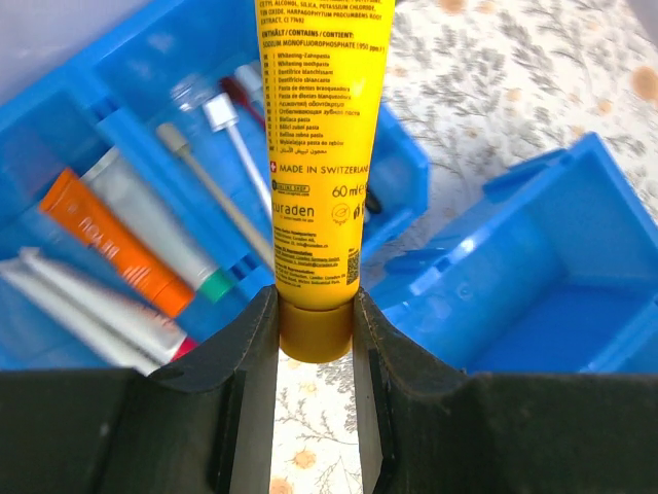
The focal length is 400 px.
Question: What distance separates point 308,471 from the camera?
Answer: ~38.2 centimeters

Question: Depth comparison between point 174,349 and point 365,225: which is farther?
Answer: point 365,225

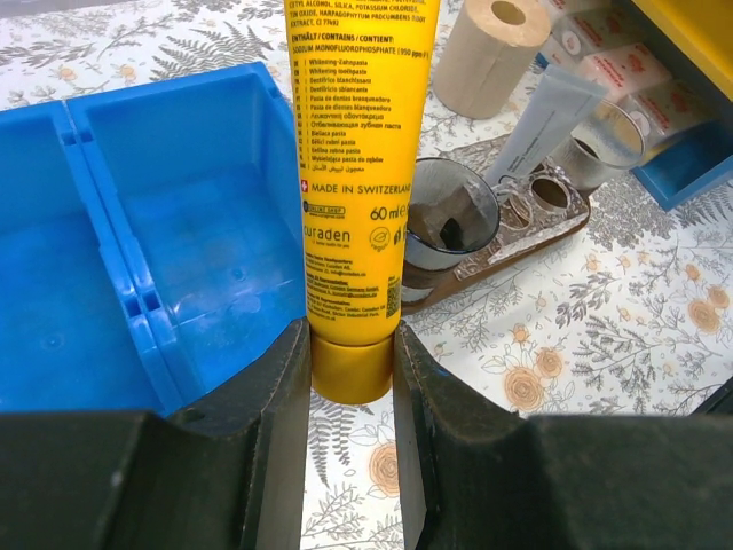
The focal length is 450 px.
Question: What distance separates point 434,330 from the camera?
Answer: ~42.6 centimeters

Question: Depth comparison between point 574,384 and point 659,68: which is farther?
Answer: point 659,68

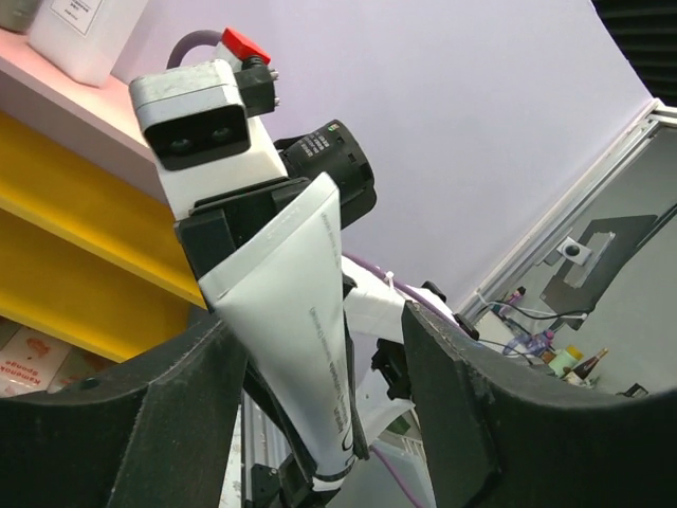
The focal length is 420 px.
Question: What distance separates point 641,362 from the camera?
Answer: ~246.5 centimeters

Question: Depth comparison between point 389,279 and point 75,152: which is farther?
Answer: point 75,152

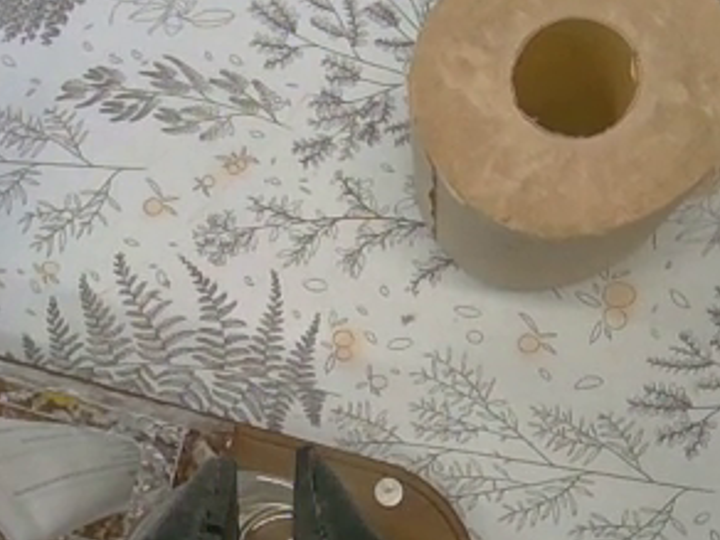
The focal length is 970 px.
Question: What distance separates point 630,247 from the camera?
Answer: ~37.3 centimeters

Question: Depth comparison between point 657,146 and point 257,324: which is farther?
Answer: point 257,324

